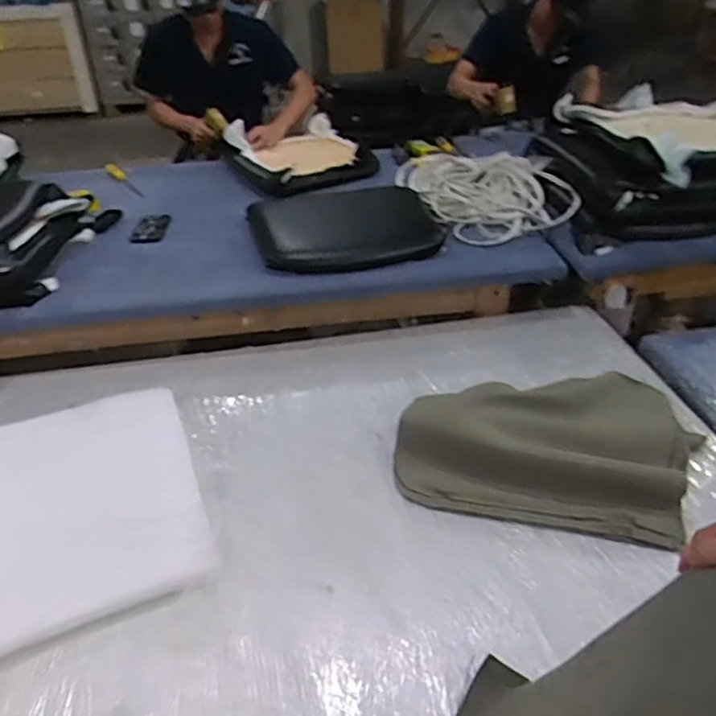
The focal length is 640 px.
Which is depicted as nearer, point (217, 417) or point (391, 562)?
point (391, 562)

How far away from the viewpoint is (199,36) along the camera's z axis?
2.227 m

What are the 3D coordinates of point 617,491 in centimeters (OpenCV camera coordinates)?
(41.8, 21.5, 102.8)

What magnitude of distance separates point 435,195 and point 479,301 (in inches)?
14.22

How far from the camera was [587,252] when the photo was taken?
4.908ft

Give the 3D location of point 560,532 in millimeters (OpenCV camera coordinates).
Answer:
(323, 280, 1019)

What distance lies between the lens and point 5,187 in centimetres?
173.5

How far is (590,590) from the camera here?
3.082ft

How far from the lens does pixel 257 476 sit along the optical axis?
1.123m

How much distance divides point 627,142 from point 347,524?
3.877 feet

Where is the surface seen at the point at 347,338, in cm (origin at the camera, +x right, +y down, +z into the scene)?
(-2.3, -4.6, 148.9)

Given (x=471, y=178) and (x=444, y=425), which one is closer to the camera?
(x=444, y=425)

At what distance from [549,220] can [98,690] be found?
134.7 centimetres

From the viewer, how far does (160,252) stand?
1.658 metres

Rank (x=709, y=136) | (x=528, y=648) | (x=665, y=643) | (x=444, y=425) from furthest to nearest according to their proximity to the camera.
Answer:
(x=709, y=136), (x=444, y=425), (x=528, y=648), (x=665, y=643)

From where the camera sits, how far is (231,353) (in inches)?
58.23

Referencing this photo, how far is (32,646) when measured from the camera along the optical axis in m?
0.905

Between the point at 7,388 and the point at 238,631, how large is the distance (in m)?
0.785

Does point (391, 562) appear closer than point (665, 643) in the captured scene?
No

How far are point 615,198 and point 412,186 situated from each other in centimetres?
56.5

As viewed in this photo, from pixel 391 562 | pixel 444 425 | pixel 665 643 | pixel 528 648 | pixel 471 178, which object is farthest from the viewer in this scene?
pixel 471 178

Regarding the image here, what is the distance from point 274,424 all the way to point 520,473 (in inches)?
18.94

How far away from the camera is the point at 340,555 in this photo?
3.295 ft
